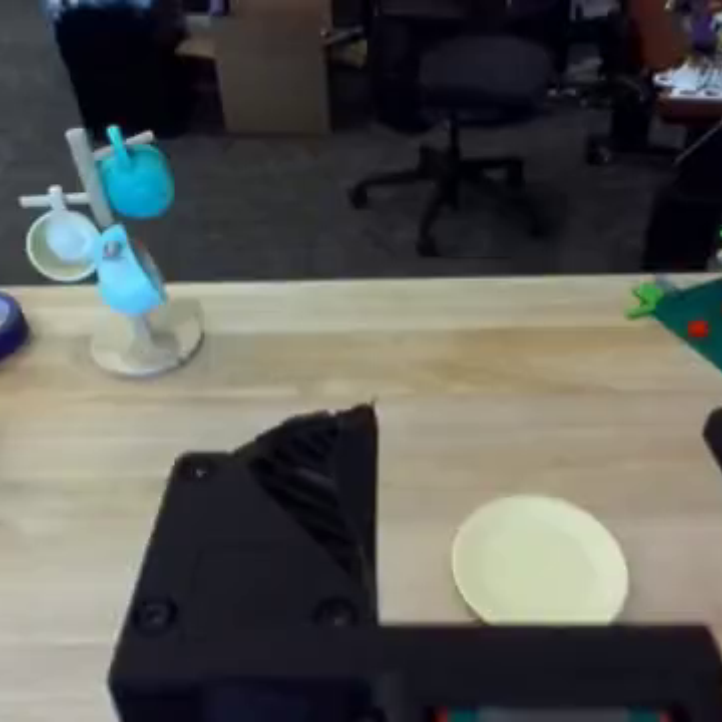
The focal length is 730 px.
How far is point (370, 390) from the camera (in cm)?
63.3
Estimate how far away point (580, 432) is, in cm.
58.9
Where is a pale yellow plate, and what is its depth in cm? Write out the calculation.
Location: (540, 568)
Opposite edges: (452, 559), (622, 559)
Apparent size = 622 - 452 = 170 px
True size ≈ 11.3 cm
Distance from the camera = focal length · true size / apparent size = 730 · 11.3 / 170 = 48.5 cm
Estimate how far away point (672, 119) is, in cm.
143.3
